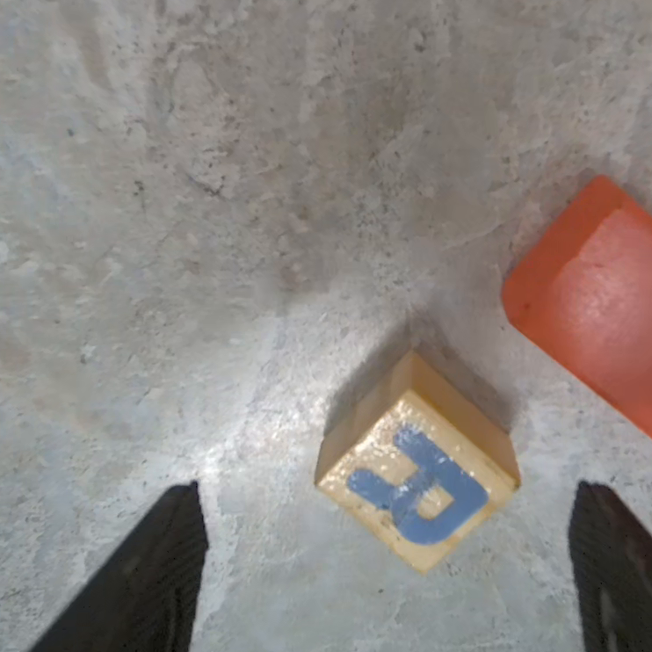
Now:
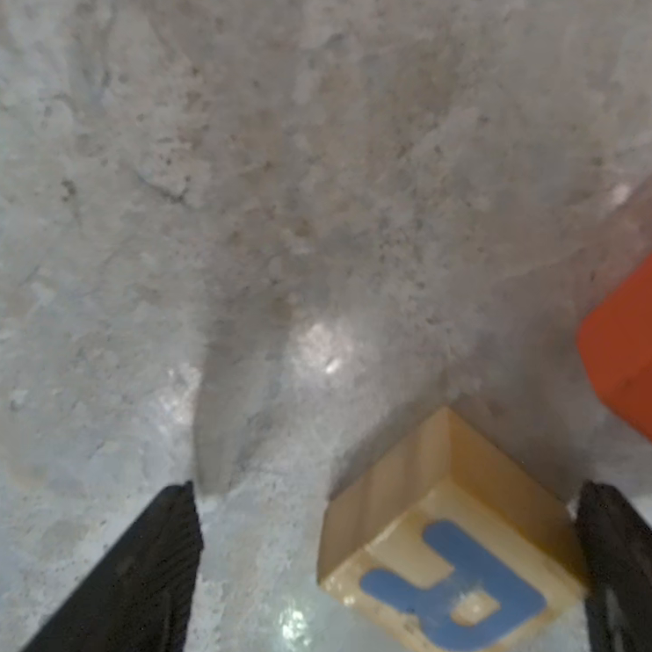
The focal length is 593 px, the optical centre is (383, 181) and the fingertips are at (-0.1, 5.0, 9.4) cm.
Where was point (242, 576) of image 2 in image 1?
[253, 509]
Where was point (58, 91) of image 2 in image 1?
[137, 117]
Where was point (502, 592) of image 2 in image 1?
[454, 488]
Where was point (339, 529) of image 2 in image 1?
[331, 450]
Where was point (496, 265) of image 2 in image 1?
[441, 238]
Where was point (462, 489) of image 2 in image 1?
[424, 402]
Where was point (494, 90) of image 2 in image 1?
[433, 112]
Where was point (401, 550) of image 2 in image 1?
[378, 453]
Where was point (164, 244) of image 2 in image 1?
[204, 227]
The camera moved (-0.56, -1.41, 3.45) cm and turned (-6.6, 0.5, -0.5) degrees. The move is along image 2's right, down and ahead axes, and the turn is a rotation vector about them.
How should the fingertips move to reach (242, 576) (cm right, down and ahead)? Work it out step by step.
In image 1: (253, 509)
Lens distortion: small
With the camera's turn undone = (253, 509) rotated by (6.6, -0.5, 0.5) degrees = (252, 424)
Parallax in y = 424 - 576 = -152 px
Pixels from centre = 424 - 181 = 243 px
Depth = (focal length * move down - pixels from centre * move ahead) / parallax = (593 * (-1.41) - 243 * 3.45) / (-152) = (-836.13 - 838.35) / (-152) = -1674.48 / (-152) = 11.0 cm
Right of the camera ~ -2.6 cm
Down from the camera ~ 6.8 cm
From the fingertips = (right, down, depth) - fingertips = (-2.6, 6.8, 11.0) - (-0.1, 5.0, 9.4) = (-2.5, 1.8, 1.6) cm
If I closed now, would that point be between the fingertips? no
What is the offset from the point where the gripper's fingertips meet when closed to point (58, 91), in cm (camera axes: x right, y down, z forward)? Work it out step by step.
In image 1: (137, 117)
Lens distortion: small
With the camera's turn undone = (137, 117) rotated by (6.6, -0.5, 0.5) degrees = (127, 44)
Parallax in x = 127 - 58 = 69 px
Pixels from centre = 127 - 383 = -256 px
Depth = (focal length * move right - pixels from centre * move ahead) / parallax = (593 * (-0.56) - (-256) * 3.45) / 69 = (-332.08 - (-883.2)) / 69 = 551.12 / 69 = 8.0 cm
Right of the camera = (x - centre x) * depth / focal length = (58 - 383) * 8.0 / 593 = -4.4 cm
Down from the camera = (y - centre y) * depth / focal length = (91 - 181) * 8.0 / 593 = -1.2 cm
From the fingertips = (right, down, depth) - fingertips = (-4.4, -1.2, 8.0) - (-0.1, 5.0, 9.4) = (-4.3, -6.2, -1.4) cm
If I closed now, would that point be between the fingertips? no
